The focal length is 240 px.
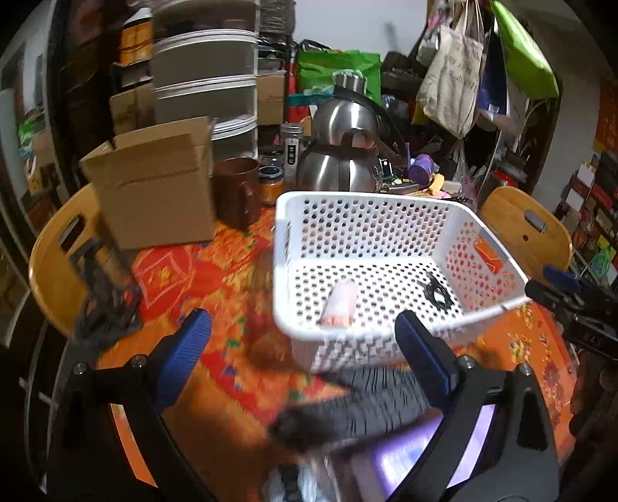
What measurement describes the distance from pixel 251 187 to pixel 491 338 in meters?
0.480

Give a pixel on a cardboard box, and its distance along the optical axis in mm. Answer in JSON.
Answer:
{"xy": [154, 181], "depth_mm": 298}

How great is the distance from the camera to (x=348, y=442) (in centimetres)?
15.7

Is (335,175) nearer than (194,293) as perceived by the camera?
No

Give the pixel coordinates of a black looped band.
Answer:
[434,294]

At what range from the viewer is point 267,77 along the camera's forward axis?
0.703 m

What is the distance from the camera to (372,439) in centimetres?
15.9

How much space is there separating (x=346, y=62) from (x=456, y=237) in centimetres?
87.4

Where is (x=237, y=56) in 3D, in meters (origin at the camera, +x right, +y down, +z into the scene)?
(-0.124, -0.362, 0.336)

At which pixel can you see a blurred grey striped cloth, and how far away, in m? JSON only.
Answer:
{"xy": [359, 412], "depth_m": 0.176}

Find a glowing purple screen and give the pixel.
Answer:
(405,455)

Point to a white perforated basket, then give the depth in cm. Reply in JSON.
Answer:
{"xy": [386, 200], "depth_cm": 32.1}

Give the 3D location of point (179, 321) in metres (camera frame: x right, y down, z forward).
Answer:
(-0.167, 0.104, 0.282)

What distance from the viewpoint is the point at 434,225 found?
0.345 meters

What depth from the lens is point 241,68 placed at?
1.184ft

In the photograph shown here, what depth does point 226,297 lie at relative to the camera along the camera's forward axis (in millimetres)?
321

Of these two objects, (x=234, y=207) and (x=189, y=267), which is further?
(x=234, y=207)

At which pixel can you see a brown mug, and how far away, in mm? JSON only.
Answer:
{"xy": [235, 192], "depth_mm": 395}

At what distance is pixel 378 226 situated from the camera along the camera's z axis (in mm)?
345

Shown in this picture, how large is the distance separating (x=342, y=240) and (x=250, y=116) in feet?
1.112

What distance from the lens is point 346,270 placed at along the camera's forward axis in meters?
0.359

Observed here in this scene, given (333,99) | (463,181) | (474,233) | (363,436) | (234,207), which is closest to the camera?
(363,436)

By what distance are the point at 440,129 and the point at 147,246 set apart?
1.125 meters
